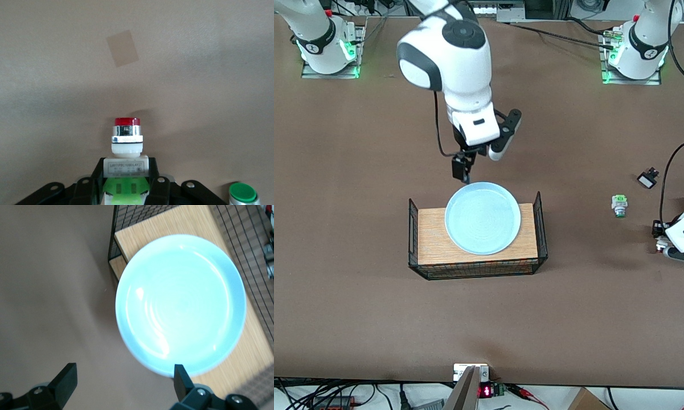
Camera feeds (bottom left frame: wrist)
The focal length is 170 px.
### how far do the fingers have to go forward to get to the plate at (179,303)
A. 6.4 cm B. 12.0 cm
A

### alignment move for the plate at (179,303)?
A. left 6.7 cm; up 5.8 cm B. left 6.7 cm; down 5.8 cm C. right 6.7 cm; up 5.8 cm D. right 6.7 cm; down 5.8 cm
C

